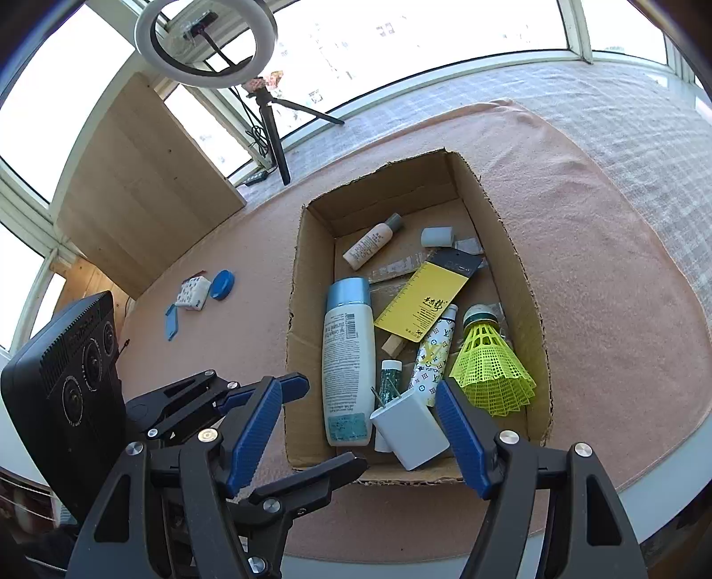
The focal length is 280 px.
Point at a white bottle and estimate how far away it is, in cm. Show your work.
Location: (349, 342)
Edges: (322, 361), (375, 361)
Size in pixels = 375 - 322 = 53 px
True size ≈ 4.3 cm
Distance from the camera = focal length × true size / size in pixels = 280 × 4.3 / 53 = 22.7 cm
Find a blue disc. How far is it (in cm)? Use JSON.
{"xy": [221, 286], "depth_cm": 38.8}
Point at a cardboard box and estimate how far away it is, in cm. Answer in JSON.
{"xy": [434, 189], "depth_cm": 25.9}
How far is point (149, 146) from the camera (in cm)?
36.0
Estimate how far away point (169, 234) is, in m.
0.529
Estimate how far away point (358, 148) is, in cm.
39.7
